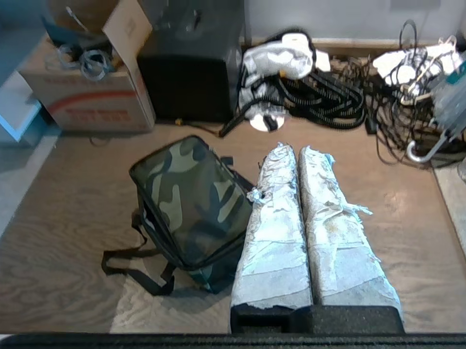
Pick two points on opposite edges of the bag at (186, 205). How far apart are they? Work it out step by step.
Real size: about 37.2 cm
Opposite edges: (159, 295), (206, 144)
Apparent size = sqrt((206 - 159)^2 + (295 - 144)^2) = 158 px
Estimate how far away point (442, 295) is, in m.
0.738
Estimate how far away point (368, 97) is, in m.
1.118
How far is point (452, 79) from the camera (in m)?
0.830
